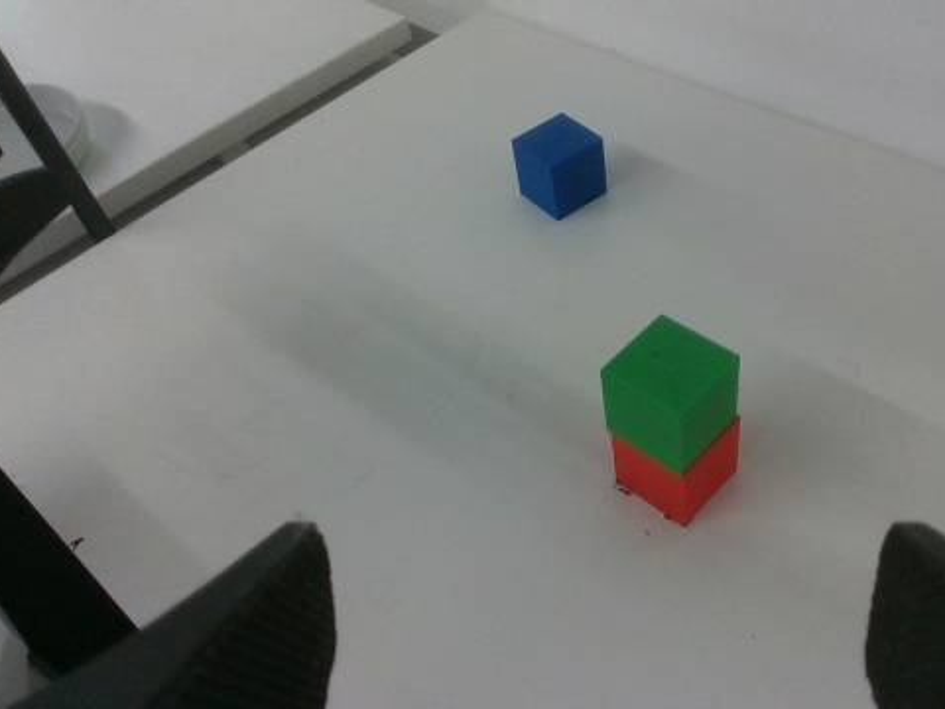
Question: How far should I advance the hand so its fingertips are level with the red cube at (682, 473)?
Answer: 0.31 meters

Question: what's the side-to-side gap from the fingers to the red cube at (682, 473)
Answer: right by 0.06 meters

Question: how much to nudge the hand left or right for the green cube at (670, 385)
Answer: right by 0.05 meters

